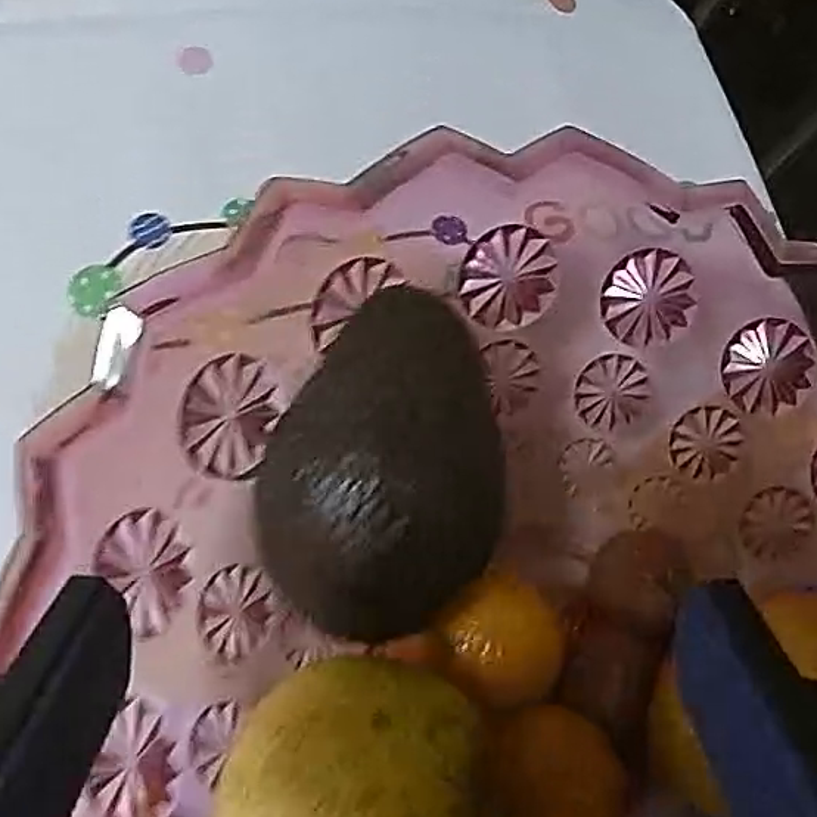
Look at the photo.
Is the dark avocado seen at (384, 468) less wide than 3.2 centimeters?
no
Camera directions only: what left/right, up/down and forward/back move takes the yellow-green pear seen at (354, 814) to the dark avocado seen at (384, 468)? In centimeters, please.
right 0.5 centimeters, then up 6.2 centimeters, then forward 3.2 centimeters
